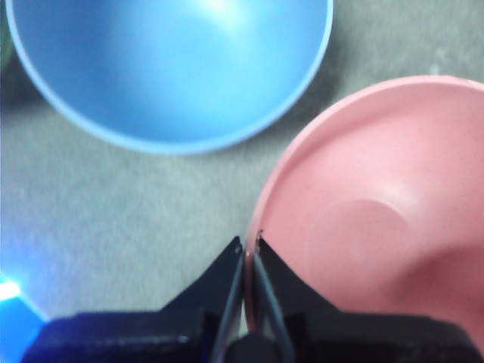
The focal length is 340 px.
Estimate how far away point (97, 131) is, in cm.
14.9
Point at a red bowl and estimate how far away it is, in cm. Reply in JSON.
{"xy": [378, 219], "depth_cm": 18.0}
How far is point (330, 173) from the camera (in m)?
0.171
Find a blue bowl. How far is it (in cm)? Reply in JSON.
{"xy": [167, 68], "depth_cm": 22.0}
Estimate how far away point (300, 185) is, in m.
0.163
